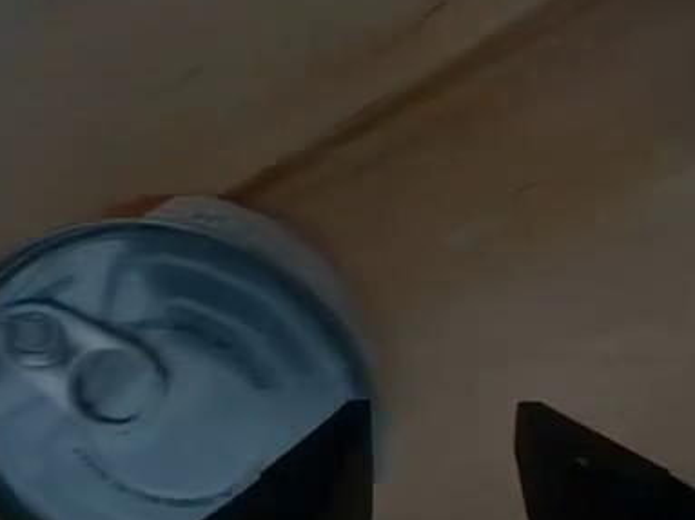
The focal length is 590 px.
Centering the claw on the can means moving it 68 mm left and 1 mm up.
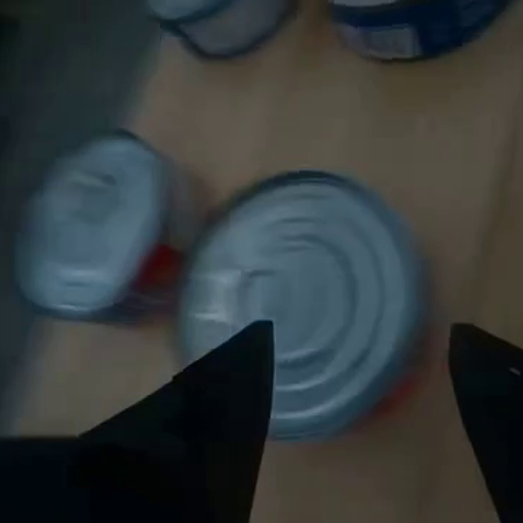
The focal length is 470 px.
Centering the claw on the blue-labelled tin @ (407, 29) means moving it 19 mm right and 78 mm up.
